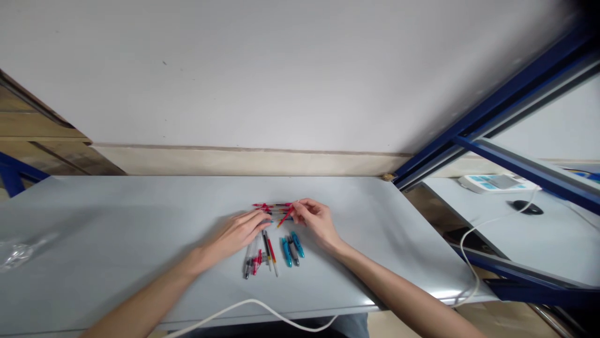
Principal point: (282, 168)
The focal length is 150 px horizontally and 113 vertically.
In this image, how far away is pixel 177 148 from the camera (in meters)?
0.42

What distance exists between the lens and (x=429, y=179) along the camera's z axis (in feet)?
1.74

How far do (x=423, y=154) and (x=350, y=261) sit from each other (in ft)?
1.44

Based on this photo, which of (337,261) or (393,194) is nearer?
(337,261)

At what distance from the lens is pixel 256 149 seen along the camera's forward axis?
43.1 cm

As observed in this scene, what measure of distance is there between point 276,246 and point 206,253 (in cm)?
13.7

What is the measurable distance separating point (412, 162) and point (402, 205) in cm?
17.9

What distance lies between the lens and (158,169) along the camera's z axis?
48.3 centimetres

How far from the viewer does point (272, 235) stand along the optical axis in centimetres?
34.3

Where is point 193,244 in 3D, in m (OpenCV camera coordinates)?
(-0.178, 0.203, 0.298)

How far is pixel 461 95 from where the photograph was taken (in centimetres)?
32.1

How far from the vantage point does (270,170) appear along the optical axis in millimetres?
481

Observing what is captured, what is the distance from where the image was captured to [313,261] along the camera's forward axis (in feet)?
1.00

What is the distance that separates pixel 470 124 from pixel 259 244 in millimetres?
598

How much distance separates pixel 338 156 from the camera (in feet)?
1.51

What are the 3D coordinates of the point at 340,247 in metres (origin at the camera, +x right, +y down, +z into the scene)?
(0.108, 0.194, 0.275)

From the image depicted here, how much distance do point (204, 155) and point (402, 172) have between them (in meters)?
0.63

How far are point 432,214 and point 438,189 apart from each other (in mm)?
734

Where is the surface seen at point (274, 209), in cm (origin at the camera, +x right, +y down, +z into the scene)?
(-2.3, 14.5, 39.6)
